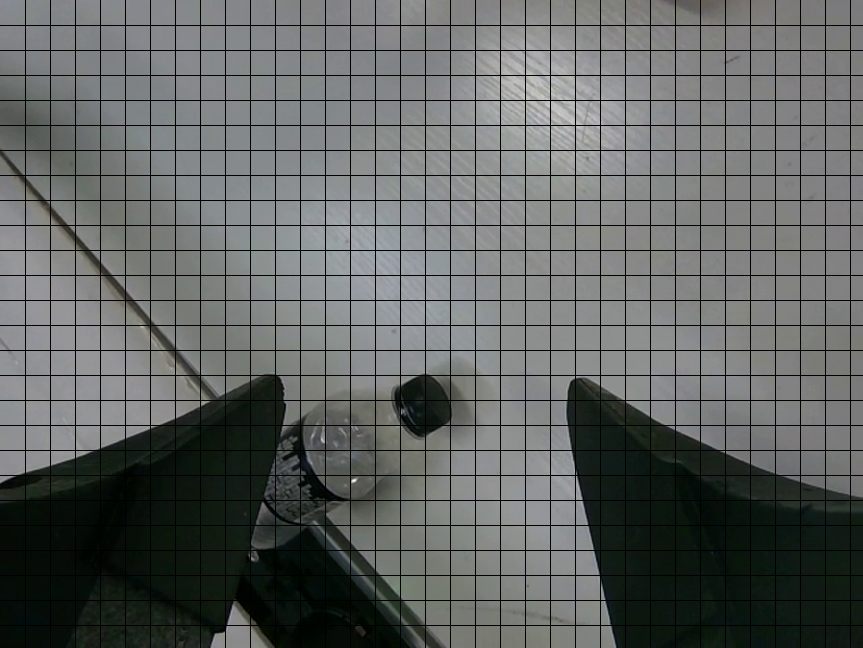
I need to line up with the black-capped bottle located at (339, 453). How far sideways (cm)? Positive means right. -4.9
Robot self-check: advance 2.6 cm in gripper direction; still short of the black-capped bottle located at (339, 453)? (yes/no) yes
